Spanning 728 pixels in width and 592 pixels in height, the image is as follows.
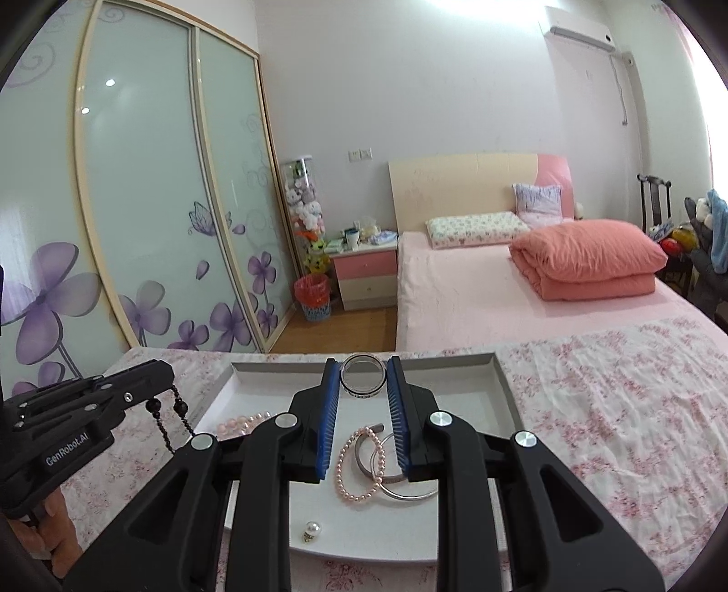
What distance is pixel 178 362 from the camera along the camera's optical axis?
1.359 ft

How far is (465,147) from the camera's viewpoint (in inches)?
71.35

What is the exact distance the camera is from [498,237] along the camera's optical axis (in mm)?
1553

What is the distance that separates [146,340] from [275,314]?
3.585 ft

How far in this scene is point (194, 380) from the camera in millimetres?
362

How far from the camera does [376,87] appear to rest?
1696mm

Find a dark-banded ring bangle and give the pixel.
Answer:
(363, 377)

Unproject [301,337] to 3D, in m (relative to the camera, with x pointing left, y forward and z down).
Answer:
(0.421, 1.877, 0.286)

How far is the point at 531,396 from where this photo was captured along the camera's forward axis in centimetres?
24.6

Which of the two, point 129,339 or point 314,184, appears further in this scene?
point 314,184

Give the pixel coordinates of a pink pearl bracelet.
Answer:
[359,469]

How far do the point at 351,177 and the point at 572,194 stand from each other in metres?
1.80

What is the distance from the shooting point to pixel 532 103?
1.54 m

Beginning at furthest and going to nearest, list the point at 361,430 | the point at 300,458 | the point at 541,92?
the point at 541,92 > the point at 361,430 > the point at 300,458

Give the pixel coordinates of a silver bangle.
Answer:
[405,490]

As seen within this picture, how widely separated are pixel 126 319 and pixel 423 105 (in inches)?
87.34

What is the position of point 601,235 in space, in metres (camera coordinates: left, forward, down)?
(-0.988, 0.834, -0.251)

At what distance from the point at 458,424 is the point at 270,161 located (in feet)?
7.60

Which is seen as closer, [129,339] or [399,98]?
[129,339]

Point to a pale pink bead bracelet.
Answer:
(241, 424)

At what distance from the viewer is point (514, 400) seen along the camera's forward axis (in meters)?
0.21
